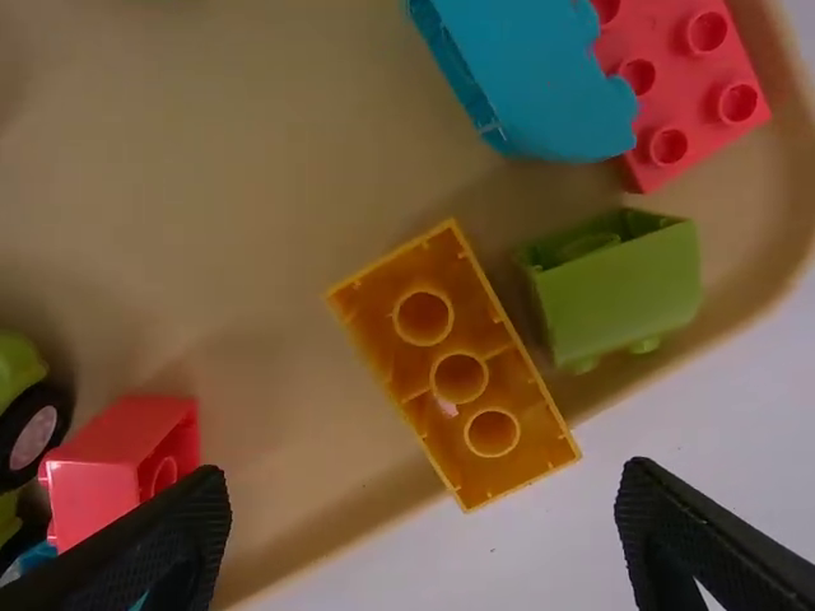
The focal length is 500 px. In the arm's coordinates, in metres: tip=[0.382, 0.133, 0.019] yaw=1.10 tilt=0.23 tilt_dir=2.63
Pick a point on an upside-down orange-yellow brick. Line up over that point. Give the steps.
Upside-down orange-yellow brick: pixel (455, 369)
Where the gripper would land: (419, 438)
Error right in the image ≈ 0.008 m
Error up in the image ≈ 0.015 m
Image right, in the arm's axes = (cos(yaw), sin(yaw)) = (cos(1.10), sin(1.10)) = (0.454, 0.891)
Image up, in the arm's axes = (-sin(yaw), cos(yaw)) = (-0.891, 0.454)
Move = error right * image right + error up * image up = 0.008 * (0.454, 0.891) + 0.015 * (-0.891, 0.454) = (-0.010, 0.014) m
Target = tip + move = (0.382, 0.133) + (-0.010, 0.014) = (0.372, 0.147) m
Length of the move = sqrt((-0.010)^2 + 0.014^2) = 0.017 m
Lined up already (within 0.02 m)? 0.017 < 0.02, so yes
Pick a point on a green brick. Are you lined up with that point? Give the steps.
Green brick: pixel (618, 287)
Where the gripper would land: (419, 438)
Error right in the image ≈ 0.040 m
Error up in the image ≈ 0.036 m
Image right, in the arm's axes = (cos(yaw), sin(yaw)) = (cos(1.10), sin(1.10)) = (0.454, 0.891)
Image up, in the arm's axes = (-sin(yaw), cos(yaw)) = (-0.891, 0.454)
Move = error right * image right + error up * image up = 0.040 * (0.454, 0.891) + 0.036 * (-0.891, 0.454) = (-0.014, 0.052) m
Target = tip + move = (0.382, 0.133) + (-0.014, 0.052) = (0.368, 0.185) m
Length of the move = sqrt((-0.014)^2 + 0.052^2) = 0.054 m
Lined up (within 0.02 m)? 0.054 >= 0.02, so no
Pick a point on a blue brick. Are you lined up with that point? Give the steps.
Blue brick: pixel (535, 77)
Where the gripper would land: (419, 438)
Error right in the image ≈ 0.021 m
Error up in the image ≈ 0.075 m
Image right, in the arm's axes = (cos(yaw), sin(yaw)) = (cos(1.10), sin(1.10)) = (0.454, 0.891)
Image up, in the arm's axes = (-sin(yaw), cos(yaw)) = (-0.891, 0.454)
Move = error right * image right + error up * image up = 0.021 * (0.454, 0.891) + 0.075 * (-0.891, 0.454) = (-0.057, 0.053) m
Target = tip + move = (0.382, 0.133) + (-0.057, 0.053) = (0.325, 0.186) m
Length of the move = sqrt((-0.057)^2 + 0.053^2) = 0.078 m
Lined up (within 0.02 m)? 0.078 >= 0.02, so no
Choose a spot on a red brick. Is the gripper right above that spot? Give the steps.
Red brick: pixel (688, 77)
Where the gripper would land: (419, 438)
Error right in the image ≈ 0.058 m
Error up in the image ≈ 0.079 m
Image right, in the arm's axes = (cos(yaw), sin(yaw)) = (cos(1.10), sin(1.10)) = (0.454, 0.891)
Image up, in the arm's axes = (-sin(yaw), cos(yaw)) = (-0.891, 0.454)
Move = error right * image right + error up * image up = 0.058 * (0.454, 0.891) + 0.079 * (-0.891, 0.454) = (-0.044, 0.088) m
Target = tip + move = (0.382, 0.133) + (-0.044, 0.088) = (0.338, 0.221) m
Length of the move = sqrt((-0.044)^2 + 0.088^2) = 0.098 m
Lined up (within 0.02 m)? 0.098 >= 0.02, so no
